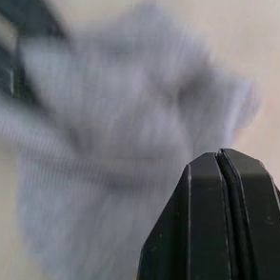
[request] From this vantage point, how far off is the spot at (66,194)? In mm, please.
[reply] ~129 mm
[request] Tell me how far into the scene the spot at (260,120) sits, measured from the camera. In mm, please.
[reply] ~128 mm
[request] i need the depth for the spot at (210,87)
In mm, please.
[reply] ~124 mm
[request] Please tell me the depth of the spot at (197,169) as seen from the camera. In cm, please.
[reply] ~7.6 cm
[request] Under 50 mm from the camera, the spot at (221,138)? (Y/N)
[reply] N
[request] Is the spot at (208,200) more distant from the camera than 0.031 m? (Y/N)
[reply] Y
